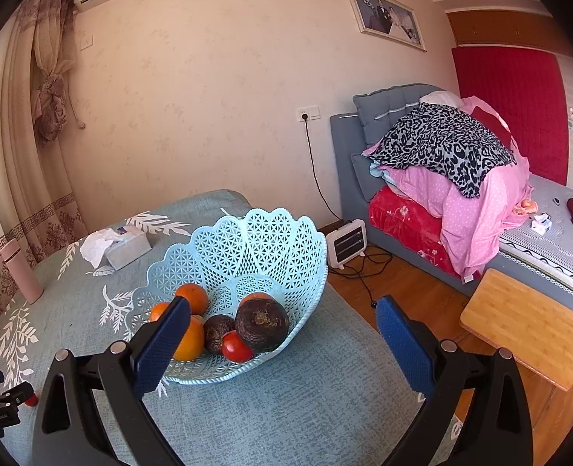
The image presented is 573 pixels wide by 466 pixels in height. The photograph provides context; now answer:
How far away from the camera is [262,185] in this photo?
143.7 cm

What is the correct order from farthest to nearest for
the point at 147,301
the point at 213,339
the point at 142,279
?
the point at 142,279 > the point at 147,301 > the point at 213,339

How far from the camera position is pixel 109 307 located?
26.5cm

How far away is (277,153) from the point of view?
4.610 ft

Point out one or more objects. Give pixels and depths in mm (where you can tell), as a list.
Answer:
- bamboo side table [521,326]
- big dark fruit [262,325]: 155 mm
- small heater [347,243]: 1375 mm
- red tomato [235,346]: 158 mm

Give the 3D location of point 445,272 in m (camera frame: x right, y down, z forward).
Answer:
(0.831, 0.203, 0.992)

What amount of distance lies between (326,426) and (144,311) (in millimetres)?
212

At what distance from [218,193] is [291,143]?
99.1 cm

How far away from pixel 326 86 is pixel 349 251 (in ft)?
3.751

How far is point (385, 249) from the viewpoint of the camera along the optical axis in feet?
4.730

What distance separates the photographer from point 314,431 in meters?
0.109

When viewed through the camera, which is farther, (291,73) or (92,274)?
(291,73)

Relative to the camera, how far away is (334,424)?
11.1cm

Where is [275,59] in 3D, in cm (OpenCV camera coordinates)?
(-6.6, -109.9, 116.8)

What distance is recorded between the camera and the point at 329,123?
4.880 feet

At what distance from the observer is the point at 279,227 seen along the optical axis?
0.270 meters

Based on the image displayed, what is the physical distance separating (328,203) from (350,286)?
69.3 cm

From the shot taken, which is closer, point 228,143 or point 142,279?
point 142,279
